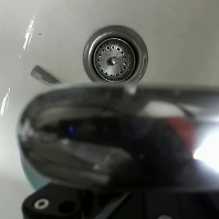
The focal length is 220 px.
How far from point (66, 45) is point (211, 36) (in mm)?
253

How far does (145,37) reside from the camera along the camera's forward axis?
0.397 metres

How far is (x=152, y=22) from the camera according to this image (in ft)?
1.294

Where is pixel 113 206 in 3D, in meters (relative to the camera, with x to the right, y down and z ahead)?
(0.001, 0.039, 0.090)

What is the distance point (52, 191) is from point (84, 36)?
13.68 inches

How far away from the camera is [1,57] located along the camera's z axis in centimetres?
39.0

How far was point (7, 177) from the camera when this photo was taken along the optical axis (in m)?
0.389

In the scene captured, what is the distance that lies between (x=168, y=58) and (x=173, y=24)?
0.192 ft

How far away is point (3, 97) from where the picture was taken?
39.6cm

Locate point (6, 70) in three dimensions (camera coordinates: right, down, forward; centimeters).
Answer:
(-18.0, -6.8, 39.2)

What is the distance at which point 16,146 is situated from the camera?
15.92 inches

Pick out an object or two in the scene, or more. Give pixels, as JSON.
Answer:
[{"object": "cup", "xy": [33, 176]}]

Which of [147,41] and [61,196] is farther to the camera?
[147,41]

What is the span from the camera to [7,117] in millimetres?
399

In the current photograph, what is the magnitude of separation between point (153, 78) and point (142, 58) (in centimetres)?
4.2

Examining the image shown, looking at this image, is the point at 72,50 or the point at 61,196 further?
the point at 72,50

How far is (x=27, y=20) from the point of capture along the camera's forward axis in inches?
15.19
